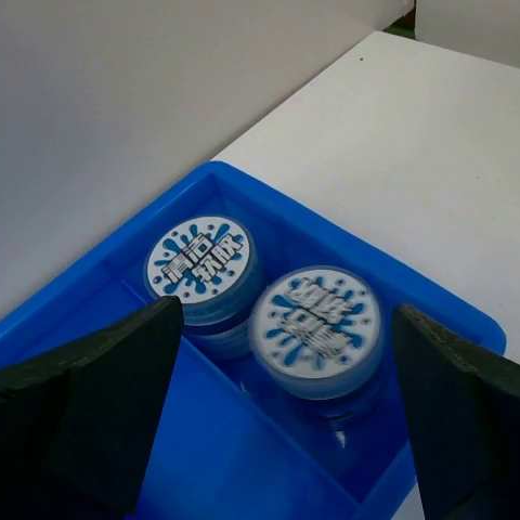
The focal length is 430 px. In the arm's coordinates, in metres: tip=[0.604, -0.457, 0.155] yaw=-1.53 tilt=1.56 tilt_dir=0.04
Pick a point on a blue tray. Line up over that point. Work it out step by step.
Blue tray: pixel (234, 455)
Where the gripper would land: (303, 371)
Offset right in the image ≈ -0.050 m
Offset up in the image ≈ -0.016 m
Image right, in the arm's axes = (cos(yaw), sin(yaw)) = (cos(-1.53), sin(-1.53)) = (0.041, -0.999)
Image up, in the arm's axes = (-sin(yaw), cos(yaw)) = (0.999, 0.041)
Move = offset right × image right + offset up × image up = -0.050 × (0.041, -0.999) + (-0.016) × (0.999, 0.041) = (-0.018, 0.049) m
Target = tip + move = (0.604, -0.457) + (-0.018, 0.049) = (0.586, -0.408) m
Distance to move = √((-0.018)² + 0.049²) = 0.052 m
Lined up before the move (within 0.02 m)? 0.052 ≥ 0.02, so no
